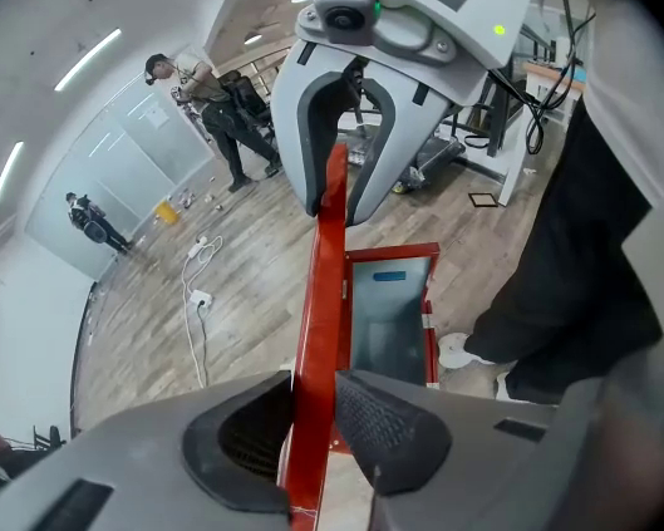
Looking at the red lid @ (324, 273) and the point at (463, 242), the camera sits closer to the red lid @ (324, 273).
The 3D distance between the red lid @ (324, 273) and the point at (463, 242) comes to 40.4 inches.
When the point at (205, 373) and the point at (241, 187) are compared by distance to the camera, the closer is the point at (205, 373).
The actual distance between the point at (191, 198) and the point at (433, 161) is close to 121.5 inches.
